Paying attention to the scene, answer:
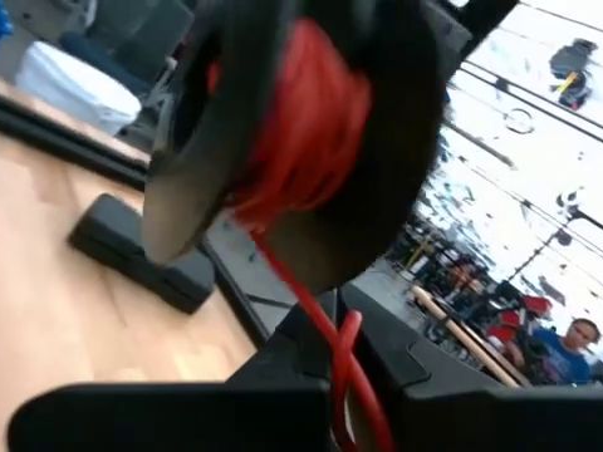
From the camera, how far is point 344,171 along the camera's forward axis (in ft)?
0.27

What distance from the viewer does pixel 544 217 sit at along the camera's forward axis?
3273 millimetres

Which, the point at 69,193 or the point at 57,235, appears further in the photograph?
the point at 69,193

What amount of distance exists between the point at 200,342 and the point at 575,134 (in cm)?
368.3

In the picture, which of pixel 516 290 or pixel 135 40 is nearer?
pixel 135 40

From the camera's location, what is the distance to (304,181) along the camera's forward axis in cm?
7.9

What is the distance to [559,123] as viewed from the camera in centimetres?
330.5

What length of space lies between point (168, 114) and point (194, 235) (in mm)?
41

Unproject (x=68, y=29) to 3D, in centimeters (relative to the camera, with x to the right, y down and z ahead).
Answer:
(-143.3, -120.9, 247.0)

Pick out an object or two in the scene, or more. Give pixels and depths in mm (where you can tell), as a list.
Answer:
- reel (295, 113): 69 mm
- thin red cord (336, 345)

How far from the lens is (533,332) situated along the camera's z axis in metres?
2.85

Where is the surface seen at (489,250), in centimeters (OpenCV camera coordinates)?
(162.4, 21.2, 352.4)

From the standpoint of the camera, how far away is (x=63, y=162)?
20.94 inches

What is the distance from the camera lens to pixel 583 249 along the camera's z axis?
9.618ft

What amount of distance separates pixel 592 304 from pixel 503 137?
1.56m

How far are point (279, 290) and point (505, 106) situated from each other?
8.548 feet

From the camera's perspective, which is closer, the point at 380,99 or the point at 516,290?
the point at 380,99

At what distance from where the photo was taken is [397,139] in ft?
0.24
